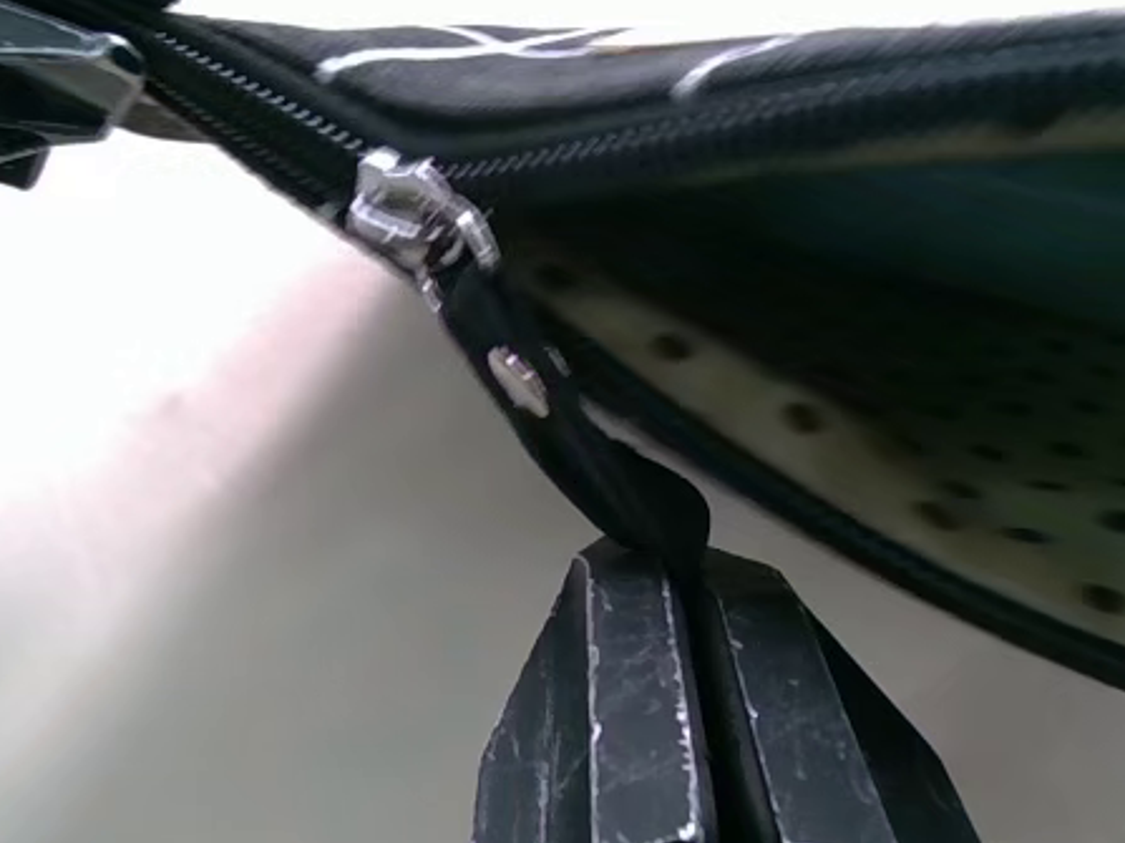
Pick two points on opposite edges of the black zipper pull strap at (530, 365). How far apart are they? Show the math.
Physical size ≈ 4.6 cm
Endpoints: (366, 159), (695, 572)
Size in pixels = √((695 − 366)² + (572 − 159)²) = 528 px
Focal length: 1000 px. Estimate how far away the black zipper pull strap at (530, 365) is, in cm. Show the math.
Depth = focal length × physical size ÷ size in pixels = 1000 × 4.6 ÷ 528 = 8.7 cm
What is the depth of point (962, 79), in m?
0.065
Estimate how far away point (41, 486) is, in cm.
20.2
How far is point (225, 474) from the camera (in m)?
0.185
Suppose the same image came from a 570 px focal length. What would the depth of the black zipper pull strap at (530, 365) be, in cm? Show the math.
Depth = focal length × physical size ÷ size in pixels = 570 × 4.6 ÷ 528 = 5.0 cm
